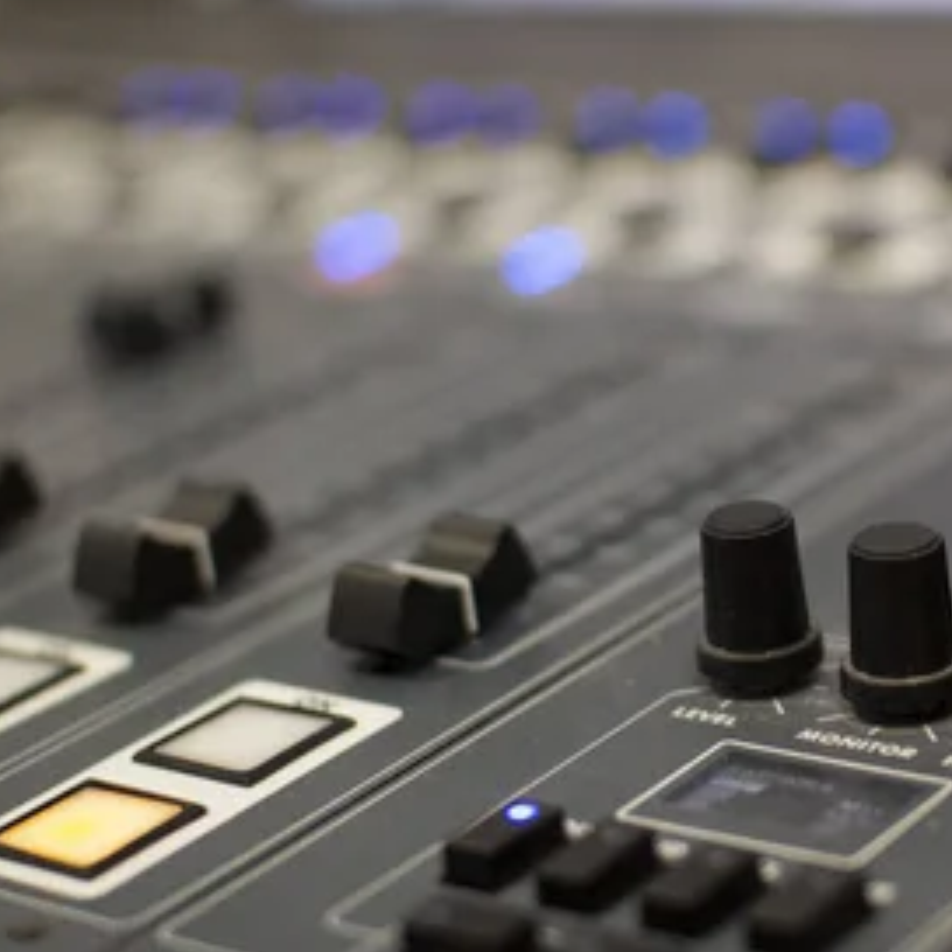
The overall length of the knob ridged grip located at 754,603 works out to 2 cm.
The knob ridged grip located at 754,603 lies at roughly 37 cm from the camera.
